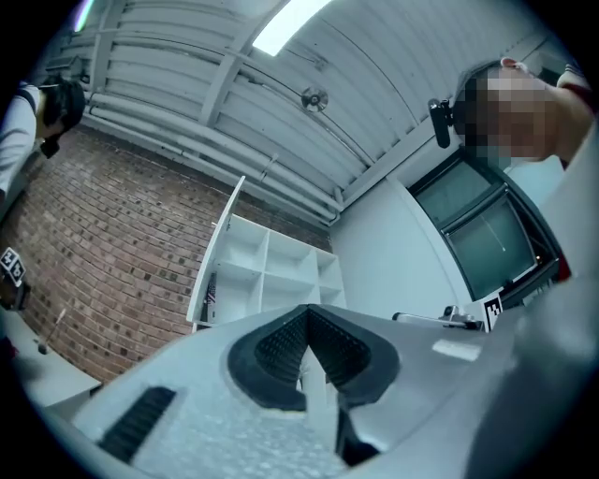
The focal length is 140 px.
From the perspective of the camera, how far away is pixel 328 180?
174.5 cm

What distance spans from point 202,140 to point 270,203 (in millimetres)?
963

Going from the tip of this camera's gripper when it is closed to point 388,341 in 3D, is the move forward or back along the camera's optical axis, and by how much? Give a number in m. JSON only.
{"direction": "back", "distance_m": 0.054}

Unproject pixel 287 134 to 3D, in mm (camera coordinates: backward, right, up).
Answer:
(-1280, -151, 1089)

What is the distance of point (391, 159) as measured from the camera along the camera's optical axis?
132.6cm

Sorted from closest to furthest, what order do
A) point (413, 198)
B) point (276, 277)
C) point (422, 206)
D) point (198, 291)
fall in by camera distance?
point (198, 291) < point (276, 277) < point (413, 198) < point (422, 206)

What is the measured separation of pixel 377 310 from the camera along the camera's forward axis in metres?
1.08

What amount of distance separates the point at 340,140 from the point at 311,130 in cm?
33.7

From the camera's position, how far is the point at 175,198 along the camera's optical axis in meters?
0.91

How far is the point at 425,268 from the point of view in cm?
88.4

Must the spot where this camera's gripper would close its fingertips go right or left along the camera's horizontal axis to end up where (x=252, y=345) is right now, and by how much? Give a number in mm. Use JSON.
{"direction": "left", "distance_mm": 33}

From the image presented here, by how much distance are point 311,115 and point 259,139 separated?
1.933 ft

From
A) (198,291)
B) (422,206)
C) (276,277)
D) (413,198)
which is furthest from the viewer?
(422,206)

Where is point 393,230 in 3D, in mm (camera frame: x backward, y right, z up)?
(-1220, 877, 72)

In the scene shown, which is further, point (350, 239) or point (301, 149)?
point (350, 239)

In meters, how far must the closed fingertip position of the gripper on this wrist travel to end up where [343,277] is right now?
1.55

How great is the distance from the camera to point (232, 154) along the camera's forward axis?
1.24 m

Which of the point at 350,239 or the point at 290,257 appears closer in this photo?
the point at 290,257

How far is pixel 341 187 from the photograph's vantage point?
6.028ft

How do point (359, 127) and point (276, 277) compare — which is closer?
point (276, 277)

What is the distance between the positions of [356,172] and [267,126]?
117.7 cm

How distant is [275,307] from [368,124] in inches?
75.77

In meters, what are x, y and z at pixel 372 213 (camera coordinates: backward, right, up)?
(-1.492, 0.789, 0.276)

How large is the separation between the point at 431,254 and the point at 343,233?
103.9cm

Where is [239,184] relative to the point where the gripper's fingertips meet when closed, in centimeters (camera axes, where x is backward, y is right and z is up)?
(-49.5, -30.3, 30.3)

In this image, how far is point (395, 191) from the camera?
131.3cm

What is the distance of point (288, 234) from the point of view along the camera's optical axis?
149.7cm
